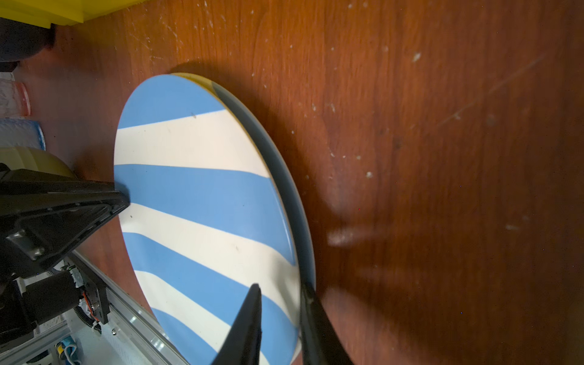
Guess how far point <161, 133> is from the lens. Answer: 14.1 cm
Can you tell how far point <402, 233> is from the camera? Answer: 8.2 cm
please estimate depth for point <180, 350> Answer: 17.4 cm
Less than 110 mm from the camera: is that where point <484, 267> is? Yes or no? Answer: yes
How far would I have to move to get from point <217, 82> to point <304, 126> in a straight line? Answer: 6.3 cm
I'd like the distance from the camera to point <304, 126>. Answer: 9.7 cm
